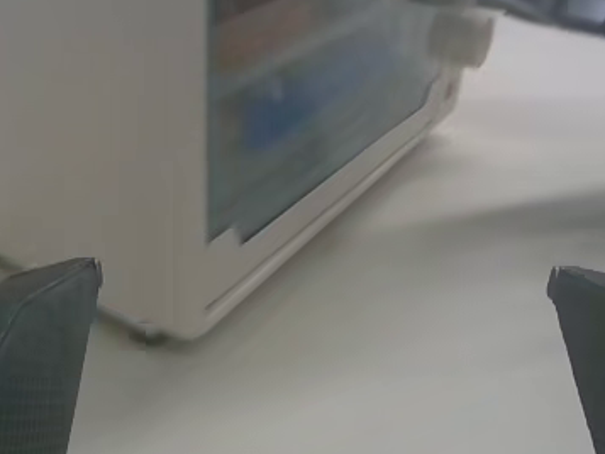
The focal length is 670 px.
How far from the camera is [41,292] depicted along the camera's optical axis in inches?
3.08

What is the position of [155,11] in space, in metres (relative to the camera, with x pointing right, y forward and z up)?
(-0.039, 0.176, 0.057)

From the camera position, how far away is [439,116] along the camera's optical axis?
41.7 centimetres

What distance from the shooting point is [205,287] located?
9.23 inches

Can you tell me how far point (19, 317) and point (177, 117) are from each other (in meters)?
0.126

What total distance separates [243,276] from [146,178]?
6.8cm

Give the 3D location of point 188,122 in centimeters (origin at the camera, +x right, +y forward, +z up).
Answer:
(-3.3, 19.5, 3.0)

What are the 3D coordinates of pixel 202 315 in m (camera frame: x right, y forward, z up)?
(-0.036, 0.238, -0.032)

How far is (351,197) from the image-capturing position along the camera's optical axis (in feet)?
1.113

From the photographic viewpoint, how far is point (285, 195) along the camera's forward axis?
26.9 cm

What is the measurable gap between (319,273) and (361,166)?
0.059 meters

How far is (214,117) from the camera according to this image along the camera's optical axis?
205mm

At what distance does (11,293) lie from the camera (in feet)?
0.249

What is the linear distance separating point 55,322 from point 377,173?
28.9cm

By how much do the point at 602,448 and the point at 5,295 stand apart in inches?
2.99

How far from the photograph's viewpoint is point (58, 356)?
0.082 meters

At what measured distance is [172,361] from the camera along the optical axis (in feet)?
0.836

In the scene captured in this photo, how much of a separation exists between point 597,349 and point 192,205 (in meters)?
0.144
